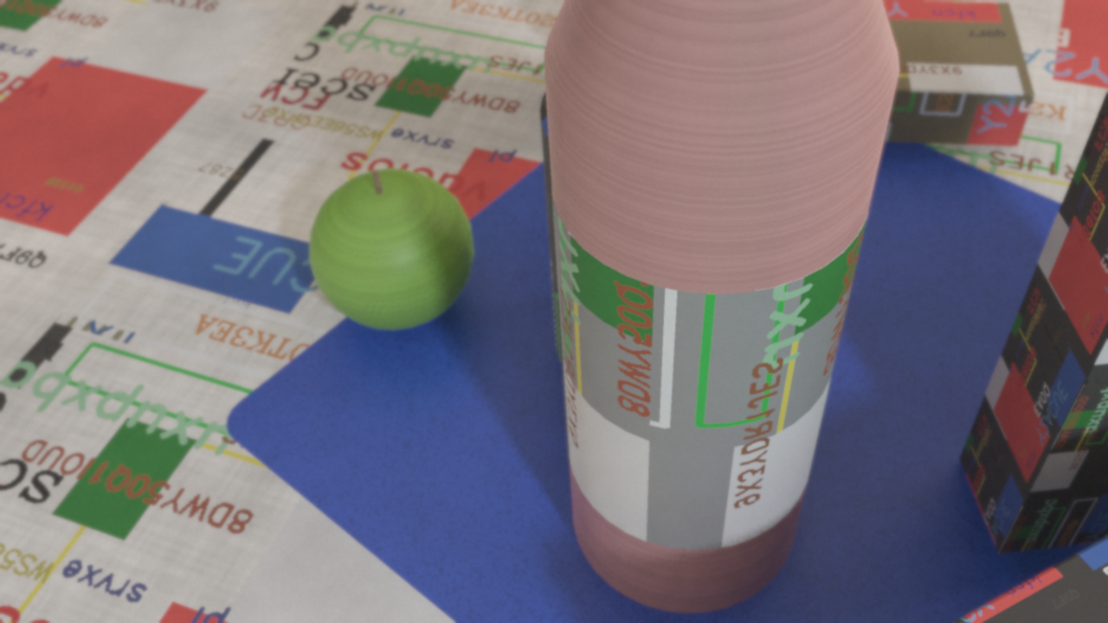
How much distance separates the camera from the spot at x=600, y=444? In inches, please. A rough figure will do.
About 12 inches.
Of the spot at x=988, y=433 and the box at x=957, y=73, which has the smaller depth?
The spot at x=988, y=433 is closest.
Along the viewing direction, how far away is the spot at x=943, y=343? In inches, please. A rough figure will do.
Approximately 16 inches.
